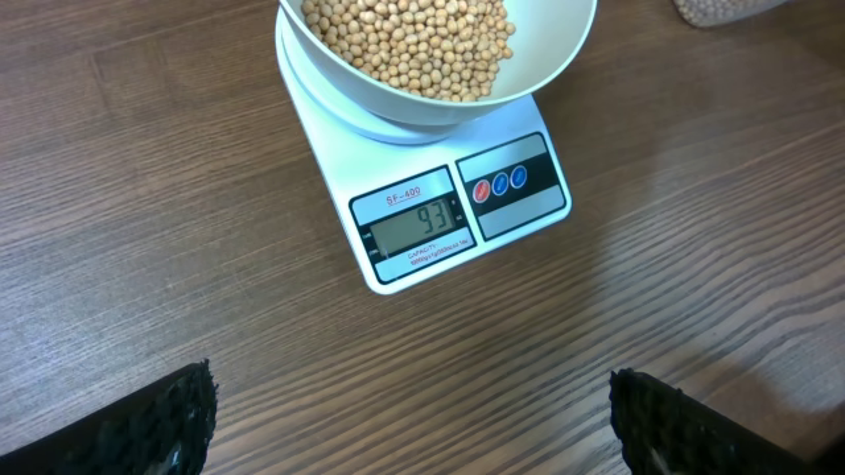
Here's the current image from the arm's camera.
In the gripper's forward direction, the gap from the tips to the grey LCD at (421, 226) measures 7 inches.
